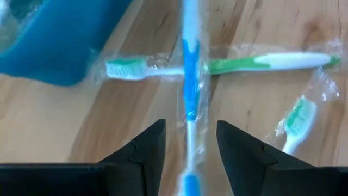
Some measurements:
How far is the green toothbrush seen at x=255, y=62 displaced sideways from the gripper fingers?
right: 5.5 cm

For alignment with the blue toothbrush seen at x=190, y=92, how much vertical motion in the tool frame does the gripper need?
up: 1.5 cm

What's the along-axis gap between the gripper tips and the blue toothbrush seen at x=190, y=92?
3.0 cm

